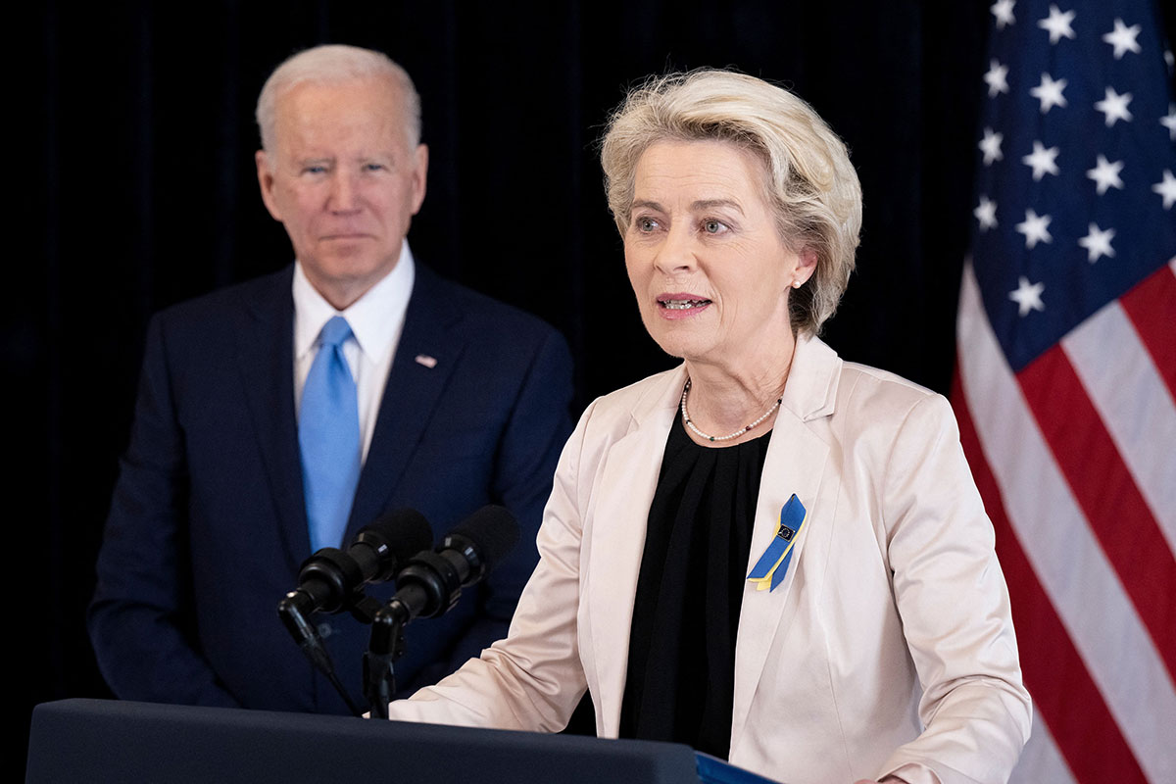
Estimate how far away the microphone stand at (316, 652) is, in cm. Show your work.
Edges: (285, 597), (360, 710)
True span across the line of sight ≈ 11.6 cm
Span in pixels = √((360 - 285)² + (710 - 597)²) = 136 px
Focal length ≈ 6400 px
Depth = focal length × true span / span in pixels = 6400 × 11.6 / 136 = 545.9 cm
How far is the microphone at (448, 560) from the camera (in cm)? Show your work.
Edges: (395, 618), (511, 513)
True span across the line of sight ≈ 14.0 cm
Span in pixels = √((511 - 395)² + (618 - 513)²) = 156 px
Depth = focal length × true span / span in pixels = 6400 × 14.0 / 156 = 574.4 cm
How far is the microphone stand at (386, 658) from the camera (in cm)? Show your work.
Edges: (407, 584), (367, 716)
True span across the line of sight ≈ 11.7 cm
Span in pixels = √((407 - 367)² + (716 - 584)²) = 138 px
Depth = focal length × true span / span in pixels = 6400 × 11.7 / 138 = 542.6 cm
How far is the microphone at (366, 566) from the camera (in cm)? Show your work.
Edges: (282, 616), (429, 524)
True span across the line of sight ≈ 15.3 cm
Span in pixels = √((429 - 282)² + (616 - 524)²) = 173 px
Depth = focal length × true span / span in pixels = 6400 × 15.3 / 173 = 566.0 cm
